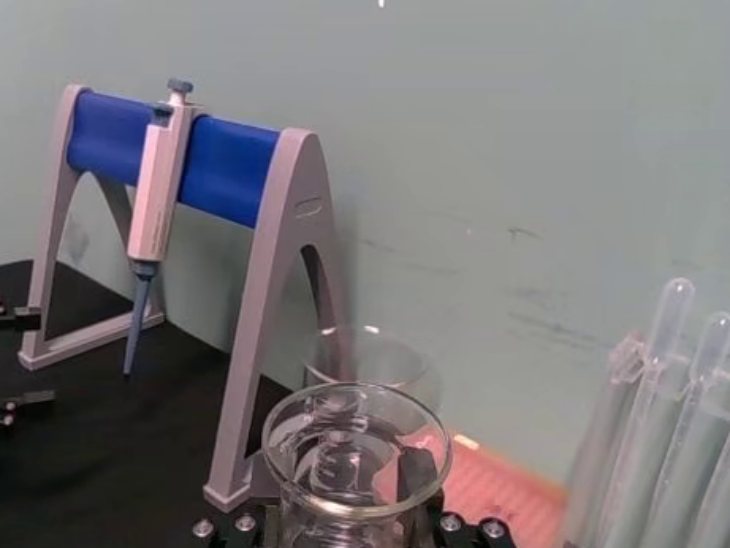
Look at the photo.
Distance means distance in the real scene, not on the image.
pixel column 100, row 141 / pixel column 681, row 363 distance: 48 cm
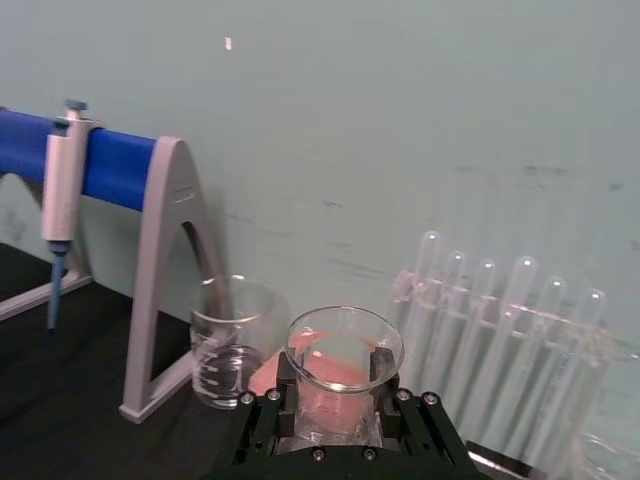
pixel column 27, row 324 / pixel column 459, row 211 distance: 55 cm
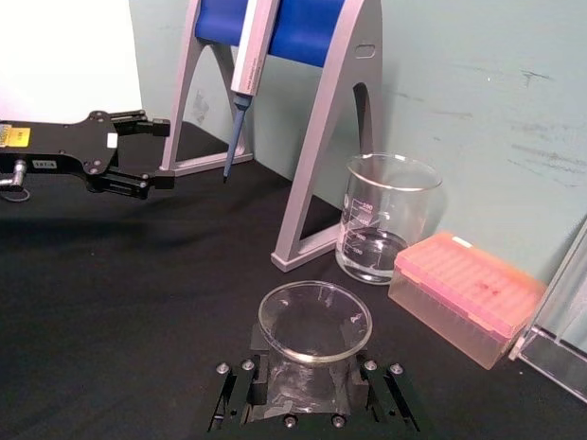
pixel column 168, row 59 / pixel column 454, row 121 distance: 70 cm
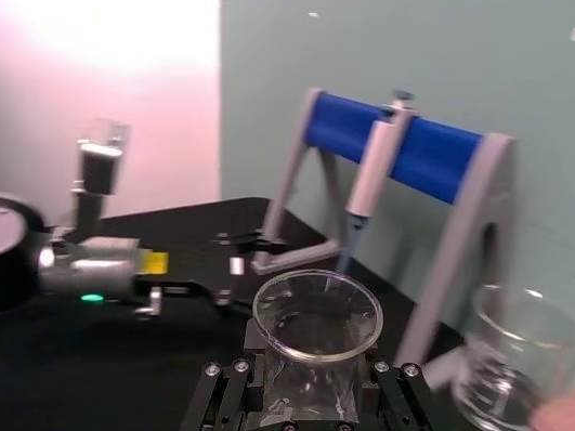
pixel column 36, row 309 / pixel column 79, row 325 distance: 7 cm
